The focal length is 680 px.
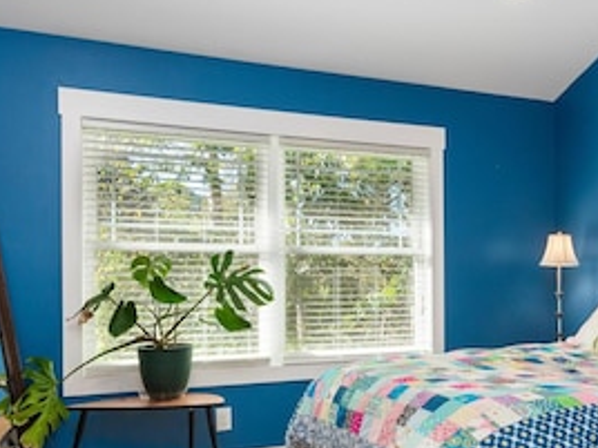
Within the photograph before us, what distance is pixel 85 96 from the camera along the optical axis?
12.9 feet

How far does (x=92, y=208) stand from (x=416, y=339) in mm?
2142

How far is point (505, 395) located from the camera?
2.14m

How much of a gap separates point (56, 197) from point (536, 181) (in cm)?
313

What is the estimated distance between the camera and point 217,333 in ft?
13.3

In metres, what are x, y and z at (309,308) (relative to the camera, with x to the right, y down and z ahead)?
(0.08, 0.54, 4.24)

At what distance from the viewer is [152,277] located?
3.69 metres

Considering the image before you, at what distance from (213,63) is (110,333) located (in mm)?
1656

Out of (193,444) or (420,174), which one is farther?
(420,174)

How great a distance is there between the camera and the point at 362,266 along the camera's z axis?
4378 millimetres

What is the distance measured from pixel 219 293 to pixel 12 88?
150 centimetres

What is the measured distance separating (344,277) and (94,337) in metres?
1.50

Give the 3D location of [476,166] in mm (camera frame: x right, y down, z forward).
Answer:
(1234, -391, 4639)

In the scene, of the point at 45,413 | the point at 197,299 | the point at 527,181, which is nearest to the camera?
the point at 45,413

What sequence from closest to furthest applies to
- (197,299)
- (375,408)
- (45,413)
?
(375,408) < (45,413) < (197,299)

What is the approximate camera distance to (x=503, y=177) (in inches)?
185

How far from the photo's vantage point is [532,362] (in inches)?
122

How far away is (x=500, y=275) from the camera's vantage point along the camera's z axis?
4634 millimetres

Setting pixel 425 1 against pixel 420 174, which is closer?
pixel 425 1

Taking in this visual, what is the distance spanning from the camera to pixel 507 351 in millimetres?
3431

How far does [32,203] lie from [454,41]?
8.39ft

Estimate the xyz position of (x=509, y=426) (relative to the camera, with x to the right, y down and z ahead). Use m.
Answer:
(0.61, 0.59, 1.88)

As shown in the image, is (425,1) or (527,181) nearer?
(425,1)
